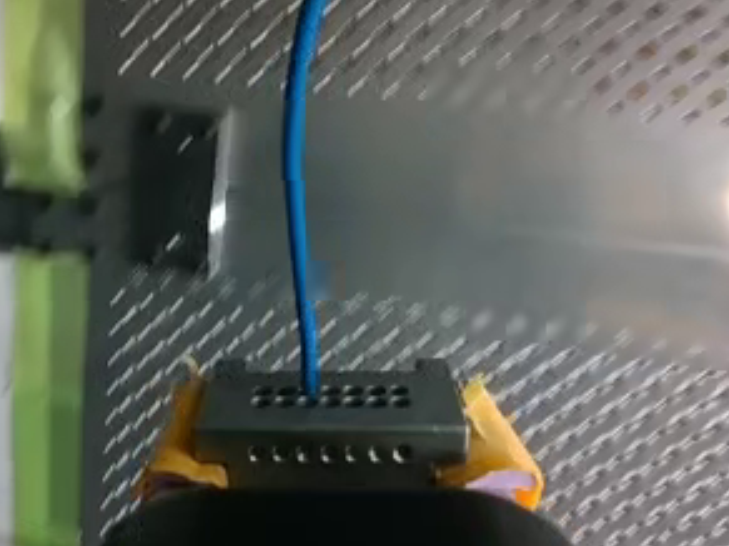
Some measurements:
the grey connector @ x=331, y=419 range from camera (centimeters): 11
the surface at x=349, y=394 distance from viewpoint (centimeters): 12
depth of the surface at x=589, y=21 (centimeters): 42
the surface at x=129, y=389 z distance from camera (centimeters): 49
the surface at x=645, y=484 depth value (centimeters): 46
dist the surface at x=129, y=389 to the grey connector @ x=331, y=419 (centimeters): 41
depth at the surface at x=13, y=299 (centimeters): 49
